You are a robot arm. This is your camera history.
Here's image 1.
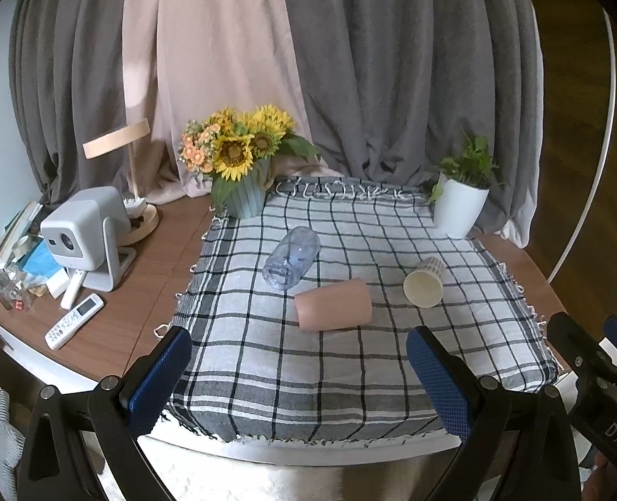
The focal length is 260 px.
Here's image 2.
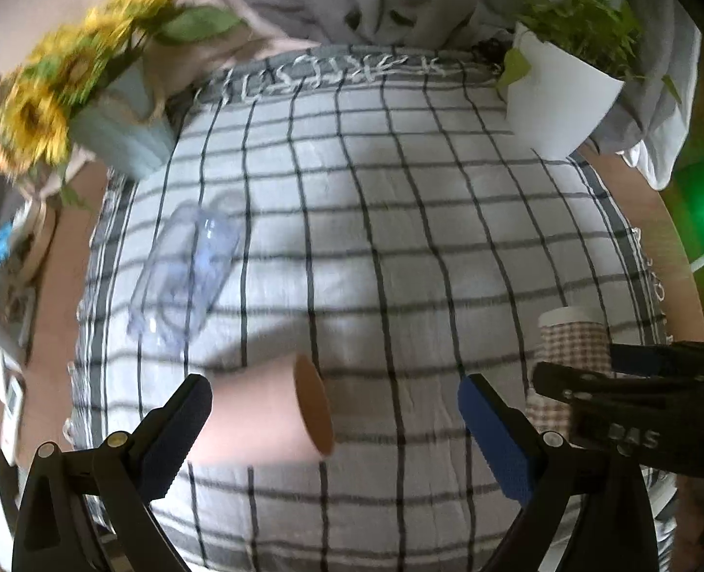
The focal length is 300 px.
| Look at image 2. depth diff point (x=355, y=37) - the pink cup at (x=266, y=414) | 170 millimeters. |
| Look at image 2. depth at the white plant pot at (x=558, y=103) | 224 millimeters. |
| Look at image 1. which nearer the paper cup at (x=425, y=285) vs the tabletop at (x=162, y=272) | The paper cup. |
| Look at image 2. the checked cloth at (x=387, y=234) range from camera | 270 millimeters. |
